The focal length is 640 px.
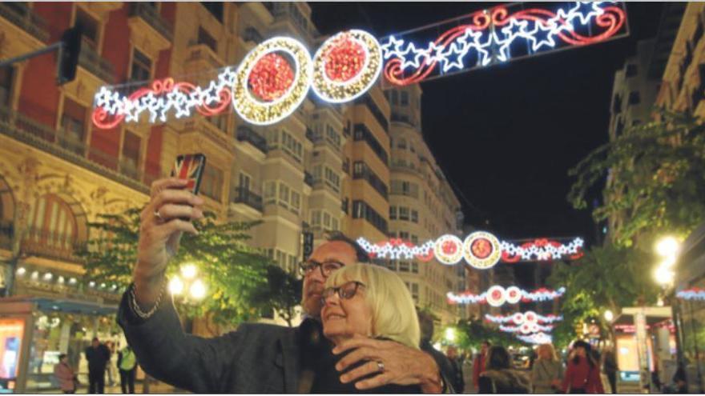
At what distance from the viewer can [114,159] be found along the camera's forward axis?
83.0 feet

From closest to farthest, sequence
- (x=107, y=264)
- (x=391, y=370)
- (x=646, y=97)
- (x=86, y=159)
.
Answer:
(x=391, y=370), (x=107, y=264), (x=86, y=159), (x=646, y=97)

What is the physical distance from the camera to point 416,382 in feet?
6.91

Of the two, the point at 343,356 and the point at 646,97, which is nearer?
the point at 343,356

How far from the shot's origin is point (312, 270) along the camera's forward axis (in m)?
3.33

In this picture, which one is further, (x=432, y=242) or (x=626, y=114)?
(x=626, y=114)

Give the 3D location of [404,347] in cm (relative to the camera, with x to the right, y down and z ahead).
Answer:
(18, 51, 215)

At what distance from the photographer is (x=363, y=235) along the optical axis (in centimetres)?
5234

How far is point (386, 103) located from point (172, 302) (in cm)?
6345

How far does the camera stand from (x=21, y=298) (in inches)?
467

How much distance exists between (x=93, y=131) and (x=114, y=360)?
8.82 metres

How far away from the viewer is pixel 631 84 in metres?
59.1

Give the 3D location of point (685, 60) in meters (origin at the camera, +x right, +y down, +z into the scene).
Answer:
(18.94, -7.84, 36.22)

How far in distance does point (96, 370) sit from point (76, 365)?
6.89m

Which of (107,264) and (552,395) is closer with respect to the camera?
(552,395)

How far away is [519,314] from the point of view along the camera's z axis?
226 feet

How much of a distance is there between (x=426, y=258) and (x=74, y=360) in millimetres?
15496

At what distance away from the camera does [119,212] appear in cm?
2492

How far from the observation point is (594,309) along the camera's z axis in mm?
30922

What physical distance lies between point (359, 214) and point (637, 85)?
28.9 metres

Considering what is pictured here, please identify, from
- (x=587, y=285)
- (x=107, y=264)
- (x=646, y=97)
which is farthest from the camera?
(x=646, y=97)

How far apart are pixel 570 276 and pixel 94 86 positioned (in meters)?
23.4

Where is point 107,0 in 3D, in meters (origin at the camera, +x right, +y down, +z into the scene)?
(-9.67, -7.82, 25.16)
